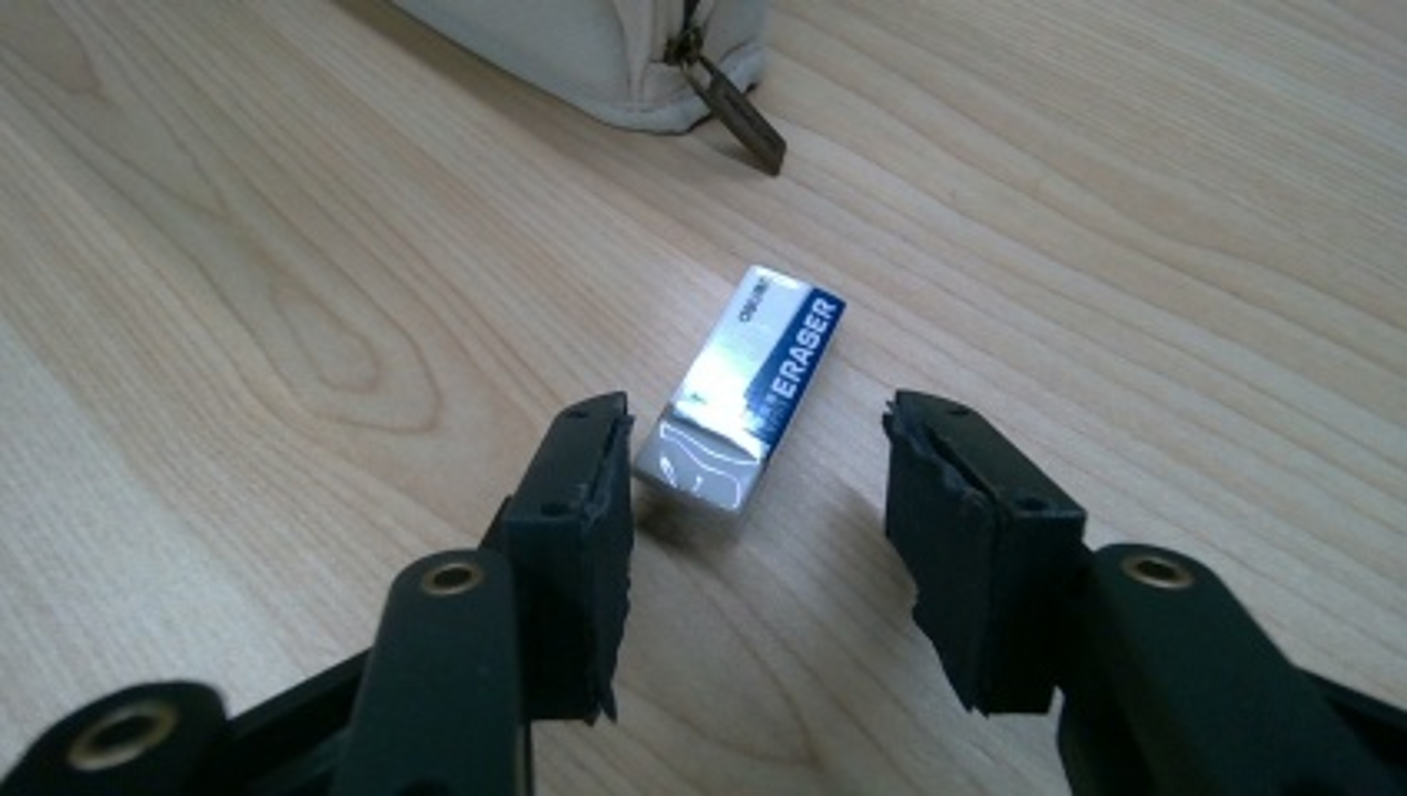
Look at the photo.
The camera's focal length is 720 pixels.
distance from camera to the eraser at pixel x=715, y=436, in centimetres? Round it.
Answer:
Its depth is about 9cm.
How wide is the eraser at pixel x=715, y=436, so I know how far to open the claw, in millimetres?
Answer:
Approximately 14mm.
